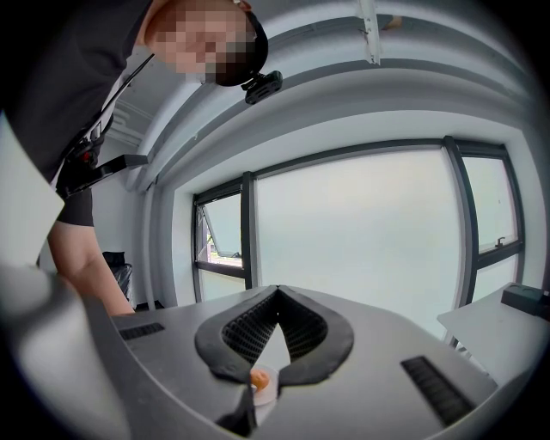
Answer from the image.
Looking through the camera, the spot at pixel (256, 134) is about 30 in away.
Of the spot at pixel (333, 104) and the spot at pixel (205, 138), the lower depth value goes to the spot at pixel (333, 104).
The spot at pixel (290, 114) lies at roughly 26 in from the camera.
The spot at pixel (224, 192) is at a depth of 49 in.
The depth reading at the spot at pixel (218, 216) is 58 in.
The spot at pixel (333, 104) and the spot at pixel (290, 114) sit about 10 in from each other.
